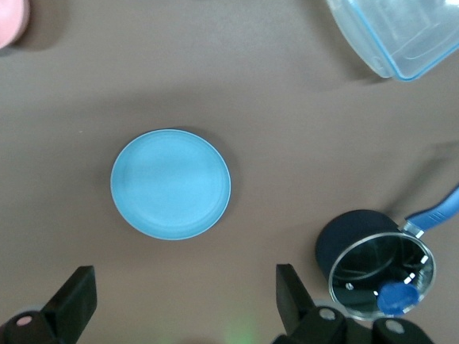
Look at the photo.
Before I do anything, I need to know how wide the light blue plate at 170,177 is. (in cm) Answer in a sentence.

The estimated width of the light blue plate at 170,177 is 20.5 cm.

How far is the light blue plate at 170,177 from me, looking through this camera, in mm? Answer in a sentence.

The estimated depth of the light blue plate at 170,177 from the camera is 532 mm.

